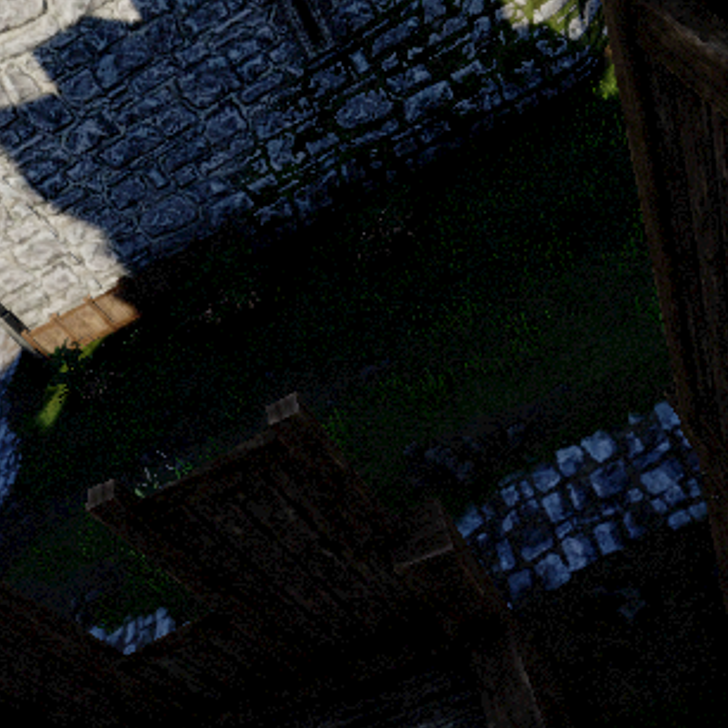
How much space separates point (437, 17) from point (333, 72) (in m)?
2.32

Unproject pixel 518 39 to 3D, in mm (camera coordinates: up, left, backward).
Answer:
(6653, -3164, -16670)

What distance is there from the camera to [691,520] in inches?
281

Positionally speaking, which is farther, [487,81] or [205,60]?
[487,81]

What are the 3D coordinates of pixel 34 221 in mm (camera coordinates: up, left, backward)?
(3104, 7404, -17095)

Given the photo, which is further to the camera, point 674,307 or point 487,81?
point 487,81

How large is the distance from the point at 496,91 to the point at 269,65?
4.98 metres

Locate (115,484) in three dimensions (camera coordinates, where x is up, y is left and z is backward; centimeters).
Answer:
(-57, 115, -341)

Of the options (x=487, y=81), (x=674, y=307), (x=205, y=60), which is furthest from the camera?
(x=487, y=81)

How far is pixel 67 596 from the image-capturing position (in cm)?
1273

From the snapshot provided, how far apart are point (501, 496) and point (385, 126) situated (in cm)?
1109

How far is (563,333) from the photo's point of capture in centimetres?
1167

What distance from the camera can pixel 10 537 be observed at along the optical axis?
15395 mm

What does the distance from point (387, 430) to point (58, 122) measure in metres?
9.97

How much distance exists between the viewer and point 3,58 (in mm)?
14960

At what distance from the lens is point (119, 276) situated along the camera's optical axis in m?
18.4

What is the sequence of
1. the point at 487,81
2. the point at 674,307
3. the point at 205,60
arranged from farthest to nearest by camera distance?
the point at 487,81
the point at 205,60
the point at 674,307

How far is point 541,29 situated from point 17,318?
538 inches

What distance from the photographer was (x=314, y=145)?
1727 cm

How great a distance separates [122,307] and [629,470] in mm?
14203

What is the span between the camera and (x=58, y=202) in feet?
55.7

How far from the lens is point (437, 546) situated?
3.90 metres
